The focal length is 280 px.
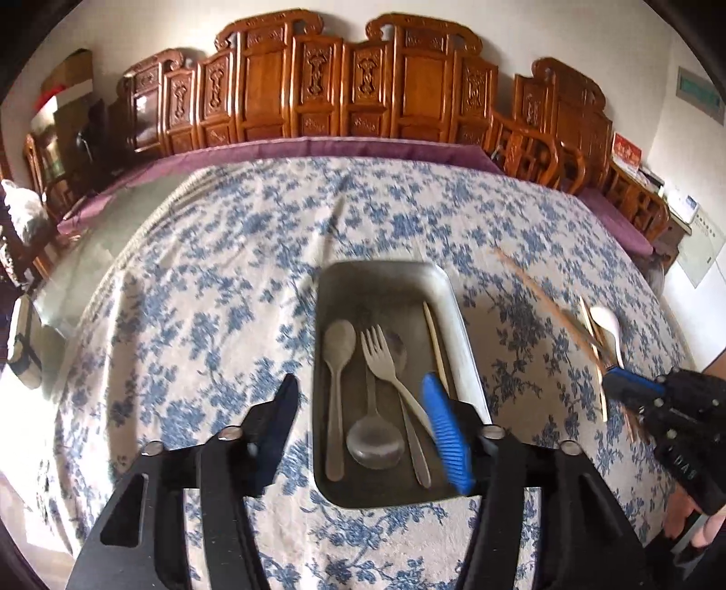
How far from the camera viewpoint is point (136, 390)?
21.2cm

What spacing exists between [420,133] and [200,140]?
41.44 inches

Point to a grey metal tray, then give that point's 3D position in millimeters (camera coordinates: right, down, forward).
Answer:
[459,327], at (81, 15, 224)

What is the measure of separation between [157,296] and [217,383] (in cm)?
17.1

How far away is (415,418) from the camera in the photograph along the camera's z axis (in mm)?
221

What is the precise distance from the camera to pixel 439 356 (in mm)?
257

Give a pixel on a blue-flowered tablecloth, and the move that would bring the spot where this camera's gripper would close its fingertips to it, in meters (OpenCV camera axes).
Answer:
(226, 282), offset (-0.167, -0.068, 0.183)

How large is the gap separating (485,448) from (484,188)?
1.935 ft

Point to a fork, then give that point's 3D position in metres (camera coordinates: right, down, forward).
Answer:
(385, 368), at (0.020, 0.052, 0.240)

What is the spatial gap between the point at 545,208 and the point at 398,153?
0.610 m

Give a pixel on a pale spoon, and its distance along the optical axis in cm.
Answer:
[337,363], 23.5 cm

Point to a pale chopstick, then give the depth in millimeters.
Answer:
(435, 345), 264 millimeters

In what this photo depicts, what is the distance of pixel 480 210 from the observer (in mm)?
455

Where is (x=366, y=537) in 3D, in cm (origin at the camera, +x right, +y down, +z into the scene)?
(0.3, 17.0, 15.7)

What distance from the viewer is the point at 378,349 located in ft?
0.814

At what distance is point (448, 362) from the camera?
255 mm

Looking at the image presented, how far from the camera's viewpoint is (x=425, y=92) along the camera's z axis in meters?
0.926

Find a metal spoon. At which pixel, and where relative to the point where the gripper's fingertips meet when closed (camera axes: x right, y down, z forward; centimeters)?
[374, 438], offset (0.9, 6.4, 6.6)

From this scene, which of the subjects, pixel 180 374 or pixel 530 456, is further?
pixel 180 374

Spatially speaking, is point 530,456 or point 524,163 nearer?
point 530,456

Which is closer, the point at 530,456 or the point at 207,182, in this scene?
the point at 530,456

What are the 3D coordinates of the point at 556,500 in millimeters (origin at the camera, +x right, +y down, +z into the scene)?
(50, 49, 45)

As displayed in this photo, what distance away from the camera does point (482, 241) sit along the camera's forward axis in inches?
15.45
